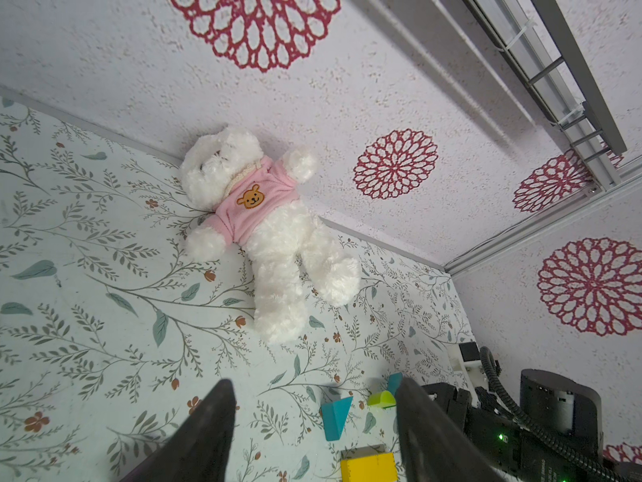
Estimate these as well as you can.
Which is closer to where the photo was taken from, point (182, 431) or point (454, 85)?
Point (182, 431) is closer to the camera.

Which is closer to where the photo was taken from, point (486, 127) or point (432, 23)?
Point (432, 23) is closer to the camera.

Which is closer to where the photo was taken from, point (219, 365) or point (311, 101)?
Point (219, 365) is closer to the camera.

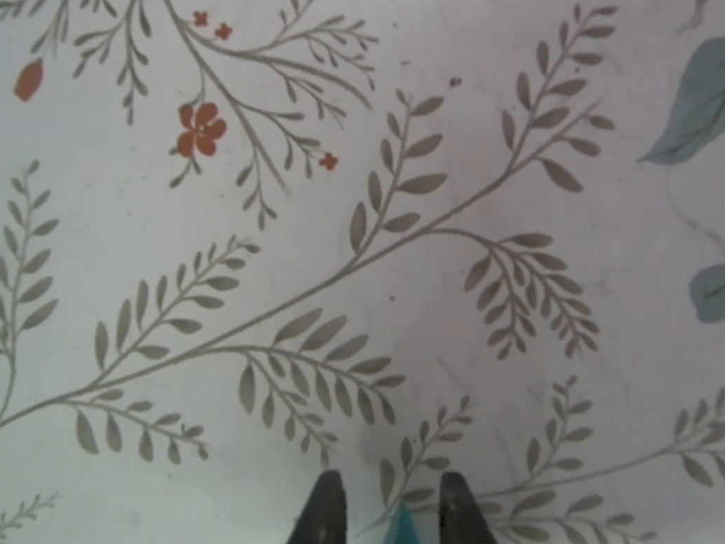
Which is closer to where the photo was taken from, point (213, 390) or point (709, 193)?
Point (709, 193) is closer to the camera.

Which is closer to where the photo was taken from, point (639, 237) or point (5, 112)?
Point (639, 237) is closer to the camera.

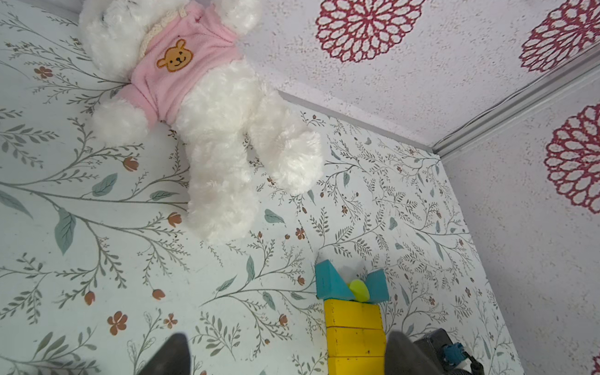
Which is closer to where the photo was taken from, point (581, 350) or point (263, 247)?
Point (263, 247) is closer to the camera.

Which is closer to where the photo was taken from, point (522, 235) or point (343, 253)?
Point (343, 253) is closer to the camera.

